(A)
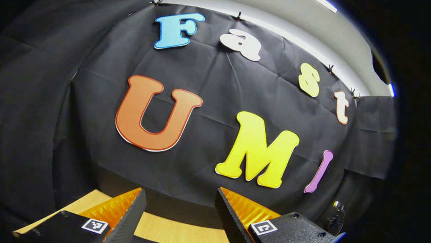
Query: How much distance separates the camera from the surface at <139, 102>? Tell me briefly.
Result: 18.4 inches or so.
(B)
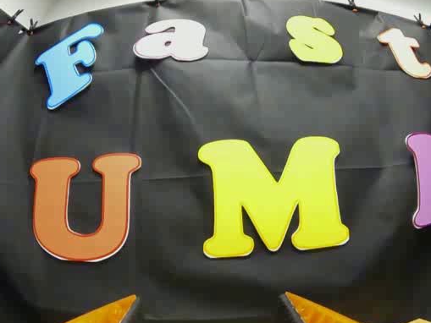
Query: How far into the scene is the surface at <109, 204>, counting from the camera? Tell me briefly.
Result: Approximately 22.9 inches.
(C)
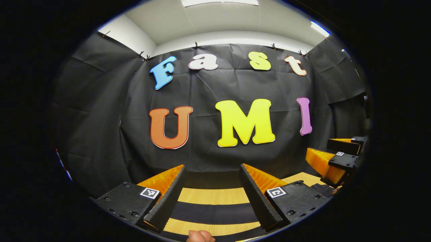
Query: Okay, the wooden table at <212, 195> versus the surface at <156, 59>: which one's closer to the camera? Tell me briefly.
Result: That's the wooden table at <212, 195>.
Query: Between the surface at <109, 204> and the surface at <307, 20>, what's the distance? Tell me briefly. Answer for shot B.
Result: Close to 34.8 inches.
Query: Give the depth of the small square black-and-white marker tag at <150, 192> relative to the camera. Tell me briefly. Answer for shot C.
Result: That's 2.4 inches.
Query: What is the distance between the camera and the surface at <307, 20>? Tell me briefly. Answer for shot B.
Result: Close to 30.4 inches.
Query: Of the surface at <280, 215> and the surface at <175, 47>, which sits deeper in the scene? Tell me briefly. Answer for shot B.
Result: The surface at <175, 47> is further.
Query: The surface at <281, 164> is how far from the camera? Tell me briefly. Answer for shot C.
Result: Close to 22.8 inches.
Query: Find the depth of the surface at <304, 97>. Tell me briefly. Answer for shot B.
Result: Depth: 27.0 inches.
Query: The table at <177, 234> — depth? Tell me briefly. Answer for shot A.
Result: 16.1 inches, roughly.
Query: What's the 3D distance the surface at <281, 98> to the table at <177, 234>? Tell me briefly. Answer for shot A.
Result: Roughly 31.3 inches.
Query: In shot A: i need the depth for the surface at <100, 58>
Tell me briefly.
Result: Estimated at 16.9 inches.
